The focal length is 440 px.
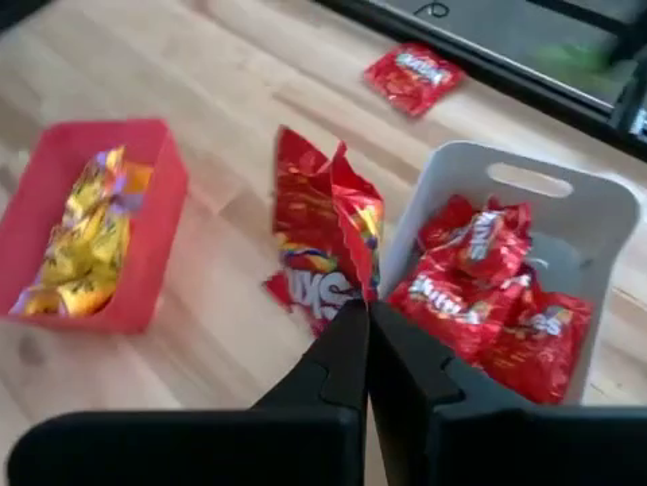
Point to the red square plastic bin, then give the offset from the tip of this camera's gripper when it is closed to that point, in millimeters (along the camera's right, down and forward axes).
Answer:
[152,215], offset (-154, -41, 255)

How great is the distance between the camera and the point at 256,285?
374 mm

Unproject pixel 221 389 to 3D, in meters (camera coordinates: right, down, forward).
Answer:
(-0.079, 0.113, 0.339)

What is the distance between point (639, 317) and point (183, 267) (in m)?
0.368

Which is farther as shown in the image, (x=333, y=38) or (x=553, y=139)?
(x=333, y=38)

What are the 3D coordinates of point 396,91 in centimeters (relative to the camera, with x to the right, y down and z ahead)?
(7.5, -15.5, 44.4)

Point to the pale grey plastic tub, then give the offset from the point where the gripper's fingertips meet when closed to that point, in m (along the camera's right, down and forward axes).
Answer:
[601,203], offset (0.178, -0.046, 0.184)

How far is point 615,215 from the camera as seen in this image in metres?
0.288

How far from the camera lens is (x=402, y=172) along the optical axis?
405 millimetres

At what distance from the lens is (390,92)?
0.445 metres

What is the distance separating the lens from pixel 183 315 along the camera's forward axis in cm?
37.2

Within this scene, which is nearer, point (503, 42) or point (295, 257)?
point (295, 257)

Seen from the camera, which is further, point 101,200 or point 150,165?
point 150,165

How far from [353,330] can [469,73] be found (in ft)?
1.406

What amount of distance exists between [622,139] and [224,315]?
0.375m

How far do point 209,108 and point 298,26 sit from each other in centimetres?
15.1

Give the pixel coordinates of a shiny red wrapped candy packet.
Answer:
(324, 243)

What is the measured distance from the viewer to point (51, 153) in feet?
1.334

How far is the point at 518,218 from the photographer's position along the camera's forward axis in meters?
0.300

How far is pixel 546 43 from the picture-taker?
147.3 centimetres
